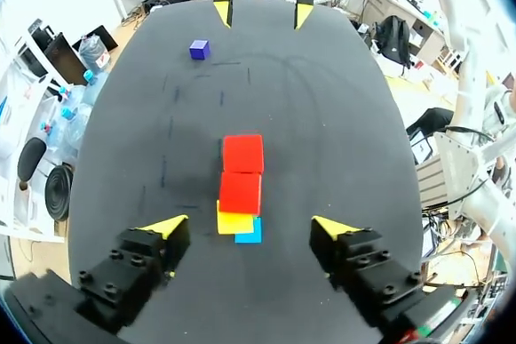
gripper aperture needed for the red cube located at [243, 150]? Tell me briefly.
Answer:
31 mm or so.
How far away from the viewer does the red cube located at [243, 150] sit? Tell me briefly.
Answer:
145 mm or so.
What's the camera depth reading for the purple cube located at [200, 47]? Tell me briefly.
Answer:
319 mm from the camera.
